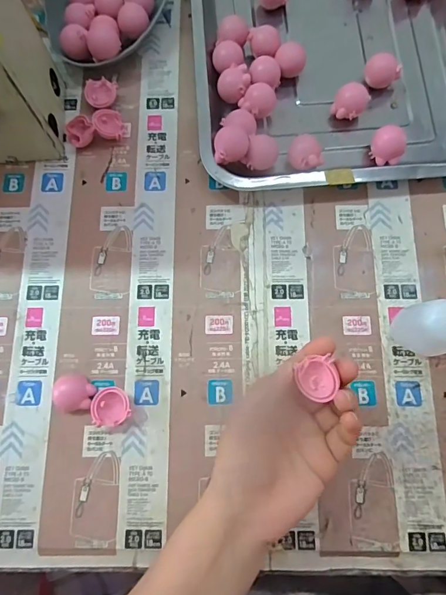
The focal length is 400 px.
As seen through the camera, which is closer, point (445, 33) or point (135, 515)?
point (135, 515)

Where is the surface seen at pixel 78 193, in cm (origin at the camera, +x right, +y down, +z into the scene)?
(-13.4, -9.7, 37.1)

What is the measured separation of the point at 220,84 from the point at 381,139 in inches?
6.13

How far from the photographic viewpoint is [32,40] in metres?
0.333

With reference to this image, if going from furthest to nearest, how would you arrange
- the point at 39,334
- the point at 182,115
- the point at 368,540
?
the point at 182,115 > the point at 39,334 > the point at 368,540

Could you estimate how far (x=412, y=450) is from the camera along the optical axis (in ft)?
1.024

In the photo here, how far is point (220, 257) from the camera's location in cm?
35.4

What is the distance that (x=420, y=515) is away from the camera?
30.1cm

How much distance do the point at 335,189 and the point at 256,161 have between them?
0.251 feet

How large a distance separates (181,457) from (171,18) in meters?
0.427

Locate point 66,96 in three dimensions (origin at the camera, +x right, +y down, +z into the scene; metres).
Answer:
(-0.154, -0.197, 0.393)

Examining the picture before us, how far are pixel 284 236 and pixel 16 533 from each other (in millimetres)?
318

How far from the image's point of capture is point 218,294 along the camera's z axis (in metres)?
0.346

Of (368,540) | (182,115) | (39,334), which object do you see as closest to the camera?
(368,540)

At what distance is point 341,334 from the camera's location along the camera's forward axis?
33.5 cm

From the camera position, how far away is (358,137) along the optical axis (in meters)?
0.387

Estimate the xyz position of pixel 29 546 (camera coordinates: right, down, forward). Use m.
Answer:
(-0.145, 0.186, 0.300)

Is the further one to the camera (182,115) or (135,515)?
(182,115)

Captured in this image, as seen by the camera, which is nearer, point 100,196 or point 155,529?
point 155,529

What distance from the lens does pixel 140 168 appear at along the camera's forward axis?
14.79 inches

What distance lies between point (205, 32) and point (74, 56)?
12.8cm

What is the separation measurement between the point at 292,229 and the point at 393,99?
0.550 ft

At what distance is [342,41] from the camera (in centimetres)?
40.1
